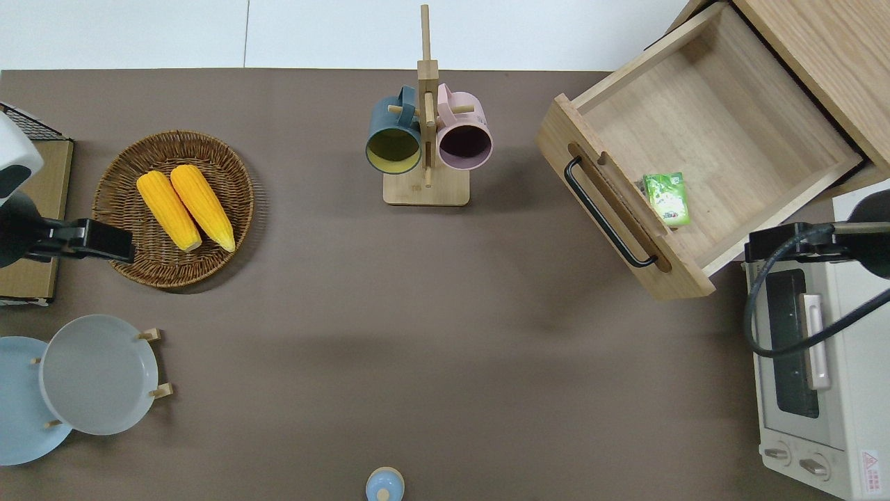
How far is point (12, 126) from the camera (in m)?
0.359
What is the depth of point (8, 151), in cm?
34.8
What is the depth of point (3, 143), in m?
0.349
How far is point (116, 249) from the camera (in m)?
0.465
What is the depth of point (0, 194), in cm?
35.4
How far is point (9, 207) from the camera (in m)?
0.388
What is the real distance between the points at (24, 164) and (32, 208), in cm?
7.9
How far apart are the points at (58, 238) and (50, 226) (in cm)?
1.2
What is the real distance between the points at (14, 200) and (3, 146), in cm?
6.8
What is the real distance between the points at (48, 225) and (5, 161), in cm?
9.6
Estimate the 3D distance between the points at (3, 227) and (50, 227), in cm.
4.5
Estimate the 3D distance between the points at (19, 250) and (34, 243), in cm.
1.2
